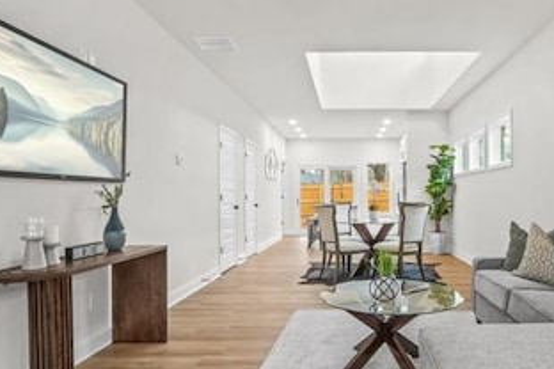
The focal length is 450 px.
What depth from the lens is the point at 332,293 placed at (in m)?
2.81

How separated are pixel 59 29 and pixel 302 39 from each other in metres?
2.28

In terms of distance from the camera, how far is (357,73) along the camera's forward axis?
6.79 m

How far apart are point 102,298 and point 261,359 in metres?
1.31

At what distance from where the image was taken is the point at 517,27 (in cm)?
399

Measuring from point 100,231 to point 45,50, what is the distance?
1.29 meters

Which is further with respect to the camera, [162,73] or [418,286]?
[162,73]

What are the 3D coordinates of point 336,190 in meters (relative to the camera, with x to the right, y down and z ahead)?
(1.71, 0.17, 12.18)

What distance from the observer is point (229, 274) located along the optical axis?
645 centimetres

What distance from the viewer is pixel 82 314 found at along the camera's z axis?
3.35m

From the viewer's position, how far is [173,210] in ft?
15.5

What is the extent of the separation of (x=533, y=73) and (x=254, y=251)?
18.9ft

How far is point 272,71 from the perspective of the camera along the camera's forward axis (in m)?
5.90

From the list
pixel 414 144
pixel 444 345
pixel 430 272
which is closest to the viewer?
pixel 444 345

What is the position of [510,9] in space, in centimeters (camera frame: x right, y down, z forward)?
(202, -150, 361)

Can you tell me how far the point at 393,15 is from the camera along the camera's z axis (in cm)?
386

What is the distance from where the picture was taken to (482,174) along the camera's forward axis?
20.0ft

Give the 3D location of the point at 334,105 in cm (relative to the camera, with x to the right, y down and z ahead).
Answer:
(112, -143, 817)

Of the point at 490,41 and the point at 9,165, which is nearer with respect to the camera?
the point at 9,165

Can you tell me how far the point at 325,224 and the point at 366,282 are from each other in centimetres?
291

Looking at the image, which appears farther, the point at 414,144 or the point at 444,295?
the point at 414,144

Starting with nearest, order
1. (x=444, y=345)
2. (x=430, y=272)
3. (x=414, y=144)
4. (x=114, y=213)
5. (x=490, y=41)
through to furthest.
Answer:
(x=444, y=345), (x=114, y=213), (x=490, y=41), (x=430, y=272), (x=414, y=144)

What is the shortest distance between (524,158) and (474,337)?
352cm
